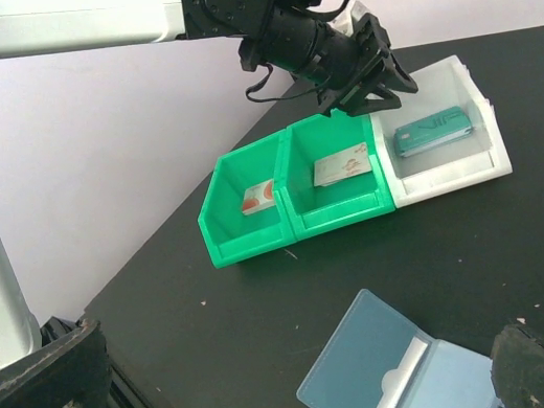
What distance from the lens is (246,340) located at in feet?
1.489

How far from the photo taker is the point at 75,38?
1.003 feet

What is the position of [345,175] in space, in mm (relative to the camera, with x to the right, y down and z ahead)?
(101, -39, 555)

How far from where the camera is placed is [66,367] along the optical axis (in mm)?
80

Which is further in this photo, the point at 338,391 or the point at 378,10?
the point at 378,10

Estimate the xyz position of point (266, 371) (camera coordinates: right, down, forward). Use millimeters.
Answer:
(-5, 169, 411)

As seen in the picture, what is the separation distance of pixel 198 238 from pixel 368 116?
1.075 feet

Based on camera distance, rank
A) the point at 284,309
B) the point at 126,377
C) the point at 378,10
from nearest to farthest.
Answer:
1. the point at 284,309
2. the point at 126,377
3. the point at 378,10

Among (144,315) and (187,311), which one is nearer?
(187,311)

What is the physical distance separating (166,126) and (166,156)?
59 millimetres

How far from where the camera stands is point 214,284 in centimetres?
55.4

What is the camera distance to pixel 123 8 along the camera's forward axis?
0.310 metres

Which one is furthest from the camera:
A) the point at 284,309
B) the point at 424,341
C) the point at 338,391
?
the point at 284,309

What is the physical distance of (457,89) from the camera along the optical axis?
1.681 feet

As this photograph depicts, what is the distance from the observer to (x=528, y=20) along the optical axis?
0.603 metres

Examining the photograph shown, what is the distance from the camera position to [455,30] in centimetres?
68.8

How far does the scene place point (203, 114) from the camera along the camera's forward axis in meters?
0.849

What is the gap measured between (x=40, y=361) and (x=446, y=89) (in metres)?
0.547

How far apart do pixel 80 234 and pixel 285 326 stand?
46.4 centimetres

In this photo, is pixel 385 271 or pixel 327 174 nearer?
pixel 385 271

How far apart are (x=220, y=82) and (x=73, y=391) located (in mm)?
834

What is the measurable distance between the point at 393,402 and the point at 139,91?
666 millimetres

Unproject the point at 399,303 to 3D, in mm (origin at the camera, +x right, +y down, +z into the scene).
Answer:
(122, 96, 386)
